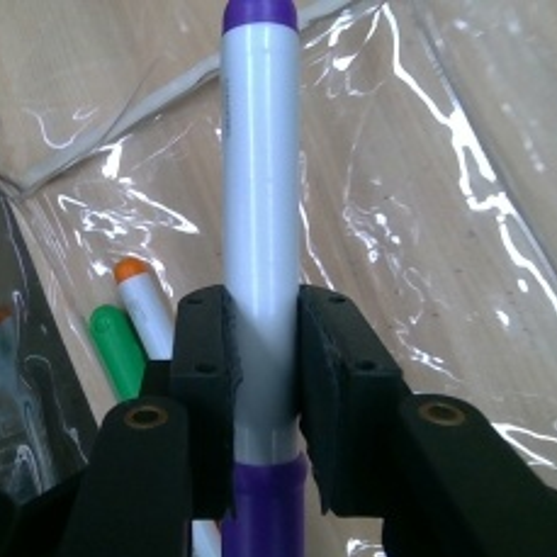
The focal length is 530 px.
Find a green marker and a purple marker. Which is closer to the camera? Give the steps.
Green marker: at (115, 336), depth ≈ 23.0 cm
Purple marker: at (261, 30), depth ≈ 10.7 cm
Comparison: 10.7 < 23.0
Closer: purple marker
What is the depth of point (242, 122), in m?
0.110
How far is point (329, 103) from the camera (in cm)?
23.6
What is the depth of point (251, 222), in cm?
11.0
